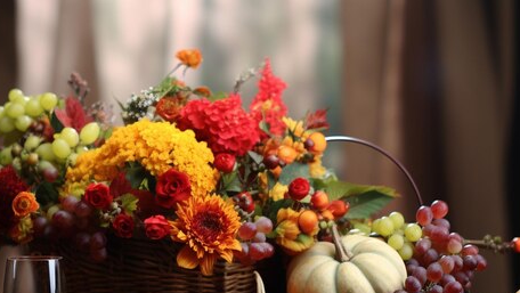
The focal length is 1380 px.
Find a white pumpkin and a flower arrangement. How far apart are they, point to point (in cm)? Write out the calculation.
White pumpkin: at (346, 273), depth ≈ 183.3 cm
Flower arrangement: at (153, 176), depth ≈ 184.3 cm
Difference across the image ≈ 28.7 cm
Depth difference = 184.3 - 183.3 = 1.0 cm
Straight-line distance = sqrt(difference across the image^2 + depth difference^2) = sqrt(28.7^2 + 1.0^2) = 28.7 cm
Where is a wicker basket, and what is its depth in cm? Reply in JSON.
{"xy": [154, 292], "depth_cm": 185.9}
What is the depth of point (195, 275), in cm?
185.3
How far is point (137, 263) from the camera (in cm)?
185.4
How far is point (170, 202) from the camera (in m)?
1.801
